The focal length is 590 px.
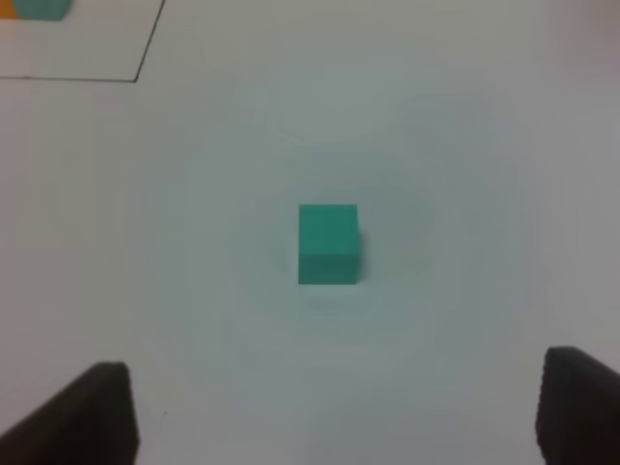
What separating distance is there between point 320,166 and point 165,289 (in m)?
0.159

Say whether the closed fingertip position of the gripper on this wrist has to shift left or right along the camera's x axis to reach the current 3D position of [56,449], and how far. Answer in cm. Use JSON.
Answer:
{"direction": "left", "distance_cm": 4.0}

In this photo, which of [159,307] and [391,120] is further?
[391,120]

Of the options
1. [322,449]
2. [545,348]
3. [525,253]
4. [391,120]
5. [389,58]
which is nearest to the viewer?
[322,449]

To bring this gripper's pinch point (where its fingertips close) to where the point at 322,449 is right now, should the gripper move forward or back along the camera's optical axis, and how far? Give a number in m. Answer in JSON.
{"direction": "forward", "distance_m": 0.220}

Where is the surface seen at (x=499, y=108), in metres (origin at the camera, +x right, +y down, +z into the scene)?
(0.166, -0.110, 0.526)

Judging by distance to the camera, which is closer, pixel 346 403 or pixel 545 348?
pixel 346 403

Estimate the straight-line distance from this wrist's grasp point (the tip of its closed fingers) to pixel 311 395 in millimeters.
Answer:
248

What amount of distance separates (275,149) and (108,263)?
0.161 meters

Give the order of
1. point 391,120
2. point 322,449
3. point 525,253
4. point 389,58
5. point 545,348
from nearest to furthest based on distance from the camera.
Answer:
point 322,449, point 545,348, point 525,253, point 391,120, point 389,58

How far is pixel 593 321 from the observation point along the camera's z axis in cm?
39.9

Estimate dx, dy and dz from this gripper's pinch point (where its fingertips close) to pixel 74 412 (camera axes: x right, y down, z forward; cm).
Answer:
(-4.0, -0.1, -2.5)

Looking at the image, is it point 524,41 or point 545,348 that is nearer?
point 545,348

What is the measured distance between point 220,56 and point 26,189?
0.213 m

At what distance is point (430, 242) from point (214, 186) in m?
0.170

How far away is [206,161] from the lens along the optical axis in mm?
474

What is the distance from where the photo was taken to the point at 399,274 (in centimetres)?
41.5

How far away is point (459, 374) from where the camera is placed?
14.62 inches

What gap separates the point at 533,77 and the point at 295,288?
321 mm

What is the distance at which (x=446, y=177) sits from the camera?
47.3cm

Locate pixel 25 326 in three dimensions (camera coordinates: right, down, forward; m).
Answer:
(-0.182, 0.060, 0.379)

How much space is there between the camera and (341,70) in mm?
550

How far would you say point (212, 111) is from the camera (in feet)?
1.671

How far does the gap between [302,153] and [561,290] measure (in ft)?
0.723

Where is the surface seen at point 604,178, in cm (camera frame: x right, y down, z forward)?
(23.6, -4.4, 48.0)

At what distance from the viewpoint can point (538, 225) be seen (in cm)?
44.7

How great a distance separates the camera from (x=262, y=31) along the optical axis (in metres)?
0.582
